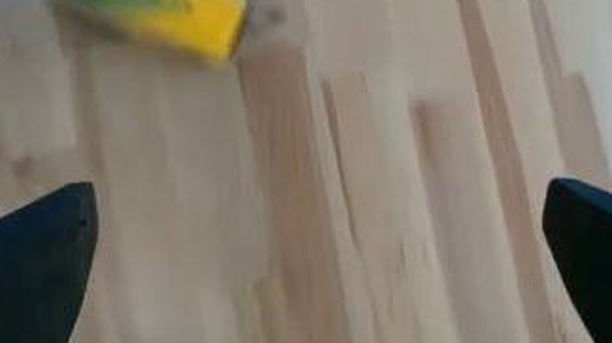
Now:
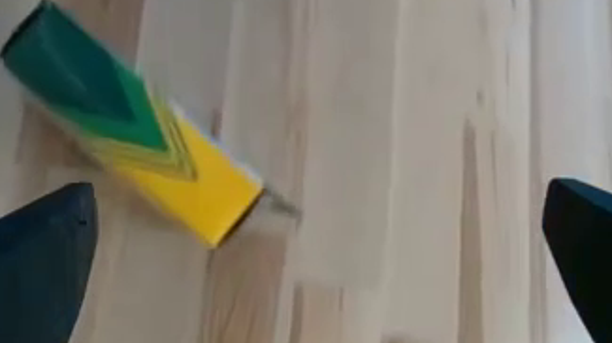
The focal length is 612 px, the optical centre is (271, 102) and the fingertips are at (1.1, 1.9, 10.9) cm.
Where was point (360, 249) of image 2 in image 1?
[368, 35]
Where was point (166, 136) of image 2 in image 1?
out of view
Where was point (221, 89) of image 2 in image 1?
out of view
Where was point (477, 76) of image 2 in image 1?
out of view
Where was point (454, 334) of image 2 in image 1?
[472, 81]
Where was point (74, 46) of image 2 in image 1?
out of view
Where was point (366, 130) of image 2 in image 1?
out of view
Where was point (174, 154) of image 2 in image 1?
out of view
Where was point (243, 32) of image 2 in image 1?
out of view
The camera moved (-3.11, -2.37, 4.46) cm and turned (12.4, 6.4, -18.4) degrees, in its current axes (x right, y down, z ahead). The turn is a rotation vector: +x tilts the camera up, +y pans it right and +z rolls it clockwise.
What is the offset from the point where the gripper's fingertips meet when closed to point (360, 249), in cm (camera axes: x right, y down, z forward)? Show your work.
Match in image 1: (368, 35)
Lens distortion: small
With the camera's turn undone = (368, 35) rotated by (-12.4, -6.4, 18.4) degrees = (295, 189)
Parallax in x = 295 − 360 = -65 px
Pixels from centre = 295 − 271 = 24 px
Depth = (focal length × move right − pixels from centre × move ahead) ÷ parallax = (612 × (-3.11) − 24 × 4.46) ÷ (-65) = (-1903.32 − 107.04) ÷ (-65) = -2010.36 ÷ (-65) = 30.9 cm
Right of the camera = (x − centre x) × depth ÷ focal length = (360 − 271) × 30.9 ÷ 612 = 4.5 cm
Down from the camera = (y − centre y) × depth ÷ focal length = (249 − 102) × 30.9 ÷ 612 = 7.4 cm
Offset = (right, down, depth) − fingertips = (4.5, 7.4, 30.9) − (1.1, 1.9, 10.9) = (3.4, 5.5, 20.0) cm
If I closed now, would that point be between the fingertips? no
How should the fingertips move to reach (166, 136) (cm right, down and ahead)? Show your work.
Match in image 1: out of view, so can't triangulate
Depth by eye ≈ 21.1 cm
Right of the camera = (x − centre x) × depth ÷ focal length = (166 − 271) × 21.1 ÷ 612 = -3.6 cm
Down from the camera = (y − centre y) × depth ÷ focal length = (136 − 102) × 21.1 ÷ 612 = 1.2 cm
Offset = (right, down, depth) − fingertips = (-3.6, 1.2, 21.1) − (1.1, 1.9, 10.9) = (-4.7, -0.7, 10.2) cm
If I closed now, would that point be between the fingertips? no
